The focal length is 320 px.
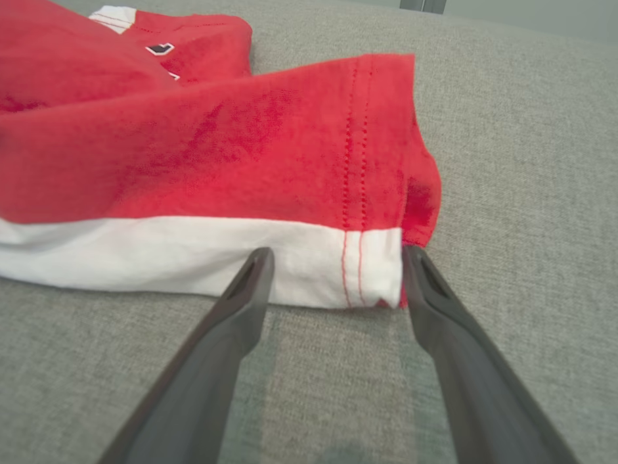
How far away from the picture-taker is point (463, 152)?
0.511ft

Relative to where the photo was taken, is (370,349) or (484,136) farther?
(484,136)

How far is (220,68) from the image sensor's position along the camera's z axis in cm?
16.6

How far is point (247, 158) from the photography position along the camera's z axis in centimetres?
10.7

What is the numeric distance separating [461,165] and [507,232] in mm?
39

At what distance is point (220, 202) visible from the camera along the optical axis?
109 mm

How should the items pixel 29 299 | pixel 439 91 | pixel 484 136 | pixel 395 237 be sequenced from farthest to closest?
pixel 439 91, pixel 484 136, pixel 29 299, pixel 395 237

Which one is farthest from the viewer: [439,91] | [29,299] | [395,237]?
[439,91]

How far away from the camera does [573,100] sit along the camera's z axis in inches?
7.16

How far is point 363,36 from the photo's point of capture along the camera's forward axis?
227mm

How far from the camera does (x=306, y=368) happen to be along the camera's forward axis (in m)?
0.11

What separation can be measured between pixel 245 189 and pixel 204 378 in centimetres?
5.9

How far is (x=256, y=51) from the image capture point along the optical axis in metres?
0.21

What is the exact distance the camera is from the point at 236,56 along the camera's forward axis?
0.565 ft

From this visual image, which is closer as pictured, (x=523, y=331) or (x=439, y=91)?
(x=523, y=331)

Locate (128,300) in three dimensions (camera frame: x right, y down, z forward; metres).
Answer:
(-0.066, 0.025, 0.121)

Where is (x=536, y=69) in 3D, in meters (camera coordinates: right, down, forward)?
(0.151, -0.107, 0.202)

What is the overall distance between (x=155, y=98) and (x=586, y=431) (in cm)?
17.2

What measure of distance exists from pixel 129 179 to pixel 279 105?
5.6cm

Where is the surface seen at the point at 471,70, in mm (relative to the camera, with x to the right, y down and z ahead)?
(104, -103, 198)

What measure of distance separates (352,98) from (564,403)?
0.12 meters

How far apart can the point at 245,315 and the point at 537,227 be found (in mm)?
126

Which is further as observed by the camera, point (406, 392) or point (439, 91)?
point (439, 91)
